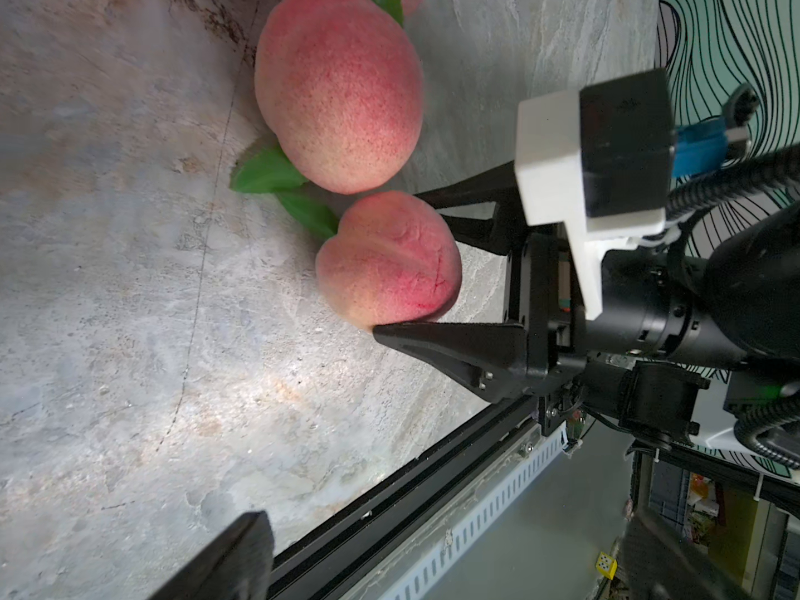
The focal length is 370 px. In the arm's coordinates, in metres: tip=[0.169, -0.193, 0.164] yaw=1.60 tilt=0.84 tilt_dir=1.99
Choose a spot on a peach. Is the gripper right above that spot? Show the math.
Peach: pixel (390, 267)
Going straight down, the gripper lands at: (234, 375)
Offset right in the image: about 0.056 m
Offset up in the image: about 0.054 m
Image right, in the arm's axes = (cos(yaw), sin(yaw)) = (cos(1.60), sin(1.60)) = (-0.029, 1.000)
Image up, in the arm's axes = (-sin(yaw), cos(yaw)) = (-1.000, -0.029)
Move = offset right * image right + offset up * image up = 0.056 * (-0.029, 1.000) + 0.054 * (-1.000, -0.029) = (-0.056, 0.054) m
Goal = tip + move = (0.169, -0.193) + (-0.056, 0.054) = (0.113, -0.139) m
Length of the move = sqrt((-0.056)^2 + 0.054^2) = 0.078 m
Lined up (within 0.02 m)? 0.078 >= 0.02, so no
